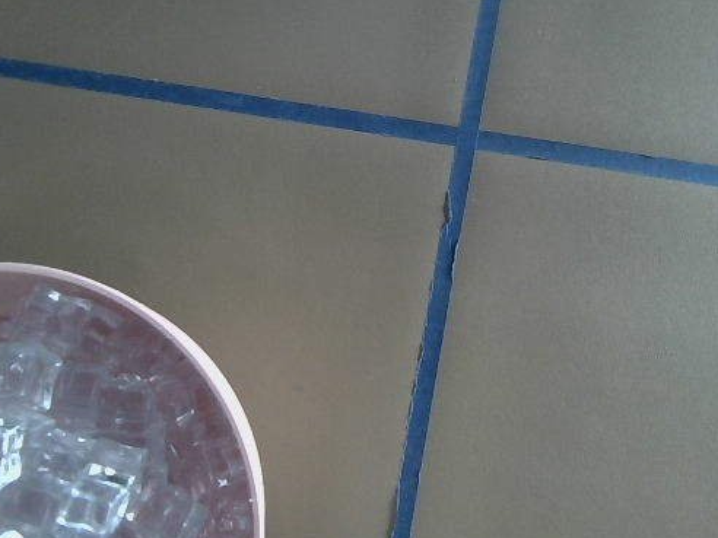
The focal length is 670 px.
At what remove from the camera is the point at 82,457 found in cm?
28.5

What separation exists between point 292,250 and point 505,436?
0.468 ft

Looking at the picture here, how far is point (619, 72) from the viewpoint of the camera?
33.6 cm

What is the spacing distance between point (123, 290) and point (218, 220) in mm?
61

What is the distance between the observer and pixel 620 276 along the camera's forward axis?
33.3 cm

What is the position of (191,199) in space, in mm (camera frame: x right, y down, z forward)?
(-86, -36, 351)

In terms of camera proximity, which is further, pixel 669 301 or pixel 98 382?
pixel 669 301

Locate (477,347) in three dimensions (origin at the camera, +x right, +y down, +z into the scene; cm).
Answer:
(6.0, 4.0, 33.7)

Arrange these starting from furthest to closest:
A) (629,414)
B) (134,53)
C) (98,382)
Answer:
1. (134,53)
2. (629,414)
3. (98,382)

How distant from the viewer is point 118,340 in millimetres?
299

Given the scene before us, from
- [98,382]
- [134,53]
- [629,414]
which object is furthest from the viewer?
[134,53]

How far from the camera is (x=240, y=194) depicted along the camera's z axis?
0.35 meters

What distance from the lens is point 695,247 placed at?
0.33 metres

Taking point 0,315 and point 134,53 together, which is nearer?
point 0,315

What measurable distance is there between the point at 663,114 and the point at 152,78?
261mm

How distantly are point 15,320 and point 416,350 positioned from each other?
7.25 inches

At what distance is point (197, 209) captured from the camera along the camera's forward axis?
0.35 meters

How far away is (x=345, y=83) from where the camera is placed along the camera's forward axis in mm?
347

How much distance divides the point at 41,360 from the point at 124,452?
5.4cm

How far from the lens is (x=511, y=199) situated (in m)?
0.34

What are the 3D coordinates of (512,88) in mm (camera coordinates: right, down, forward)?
(78, -91, 340)

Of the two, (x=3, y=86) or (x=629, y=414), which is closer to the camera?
(x=629, y=414)

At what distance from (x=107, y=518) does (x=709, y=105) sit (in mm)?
337
